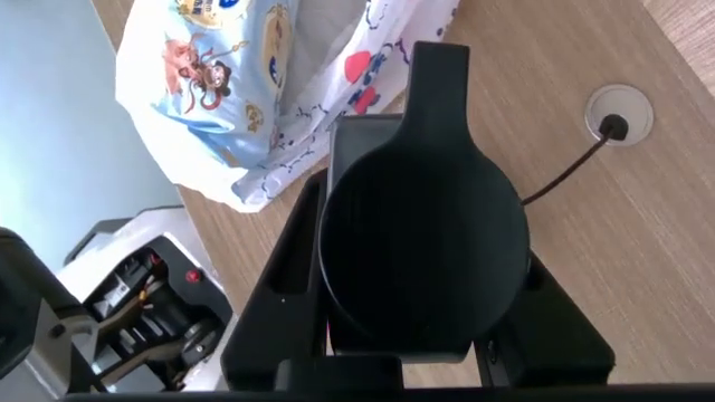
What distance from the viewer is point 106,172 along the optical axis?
115.5 centimetres

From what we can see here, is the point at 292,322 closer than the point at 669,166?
Yes

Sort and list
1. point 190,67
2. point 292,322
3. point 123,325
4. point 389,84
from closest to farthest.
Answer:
point 292,322, point 190,67, point 389,84, point 123,325

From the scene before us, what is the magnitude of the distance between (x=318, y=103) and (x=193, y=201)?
15.7 cm

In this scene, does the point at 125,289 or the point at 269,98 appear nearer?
the point at 269,98

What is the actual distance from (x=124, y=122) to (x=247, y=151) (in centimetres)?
113.4

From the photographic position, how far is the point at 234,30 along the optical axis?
0.254m

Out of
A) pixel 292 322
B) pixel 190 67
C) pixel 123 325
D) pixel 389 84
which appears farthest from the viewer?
pixel 123 325

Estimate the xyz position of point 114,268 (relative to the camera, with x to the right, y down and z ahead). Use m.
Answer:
(-0.591, 0.178, 0.880)

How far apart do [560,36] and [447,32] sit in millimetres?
108

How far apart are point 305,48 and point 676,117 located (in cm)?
34.9

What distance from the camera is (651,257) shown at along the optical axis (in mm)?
317

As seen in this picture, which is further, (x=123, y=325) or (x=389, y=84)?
(x=123, y=325)

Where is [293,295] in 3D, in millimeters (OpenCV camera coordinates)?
(-14, 22, 80)

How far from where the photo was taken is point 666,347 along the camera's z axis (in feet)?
1.004

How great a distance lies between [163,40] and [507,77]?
0.296 m

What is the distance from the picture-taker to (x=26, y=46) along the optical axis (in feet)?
3.986

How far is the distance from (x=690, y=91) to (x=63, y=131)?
1523 mm

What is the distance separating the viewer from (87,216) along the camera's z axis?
1.145m

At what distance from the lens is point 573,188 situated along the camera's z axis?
12.99 inches

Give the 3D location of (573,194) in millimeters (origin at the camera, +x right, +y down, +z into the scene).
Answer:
(195, -1, 329)

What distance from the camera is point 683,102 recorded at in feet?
1.095

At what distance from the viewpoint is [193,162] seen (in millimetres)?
309
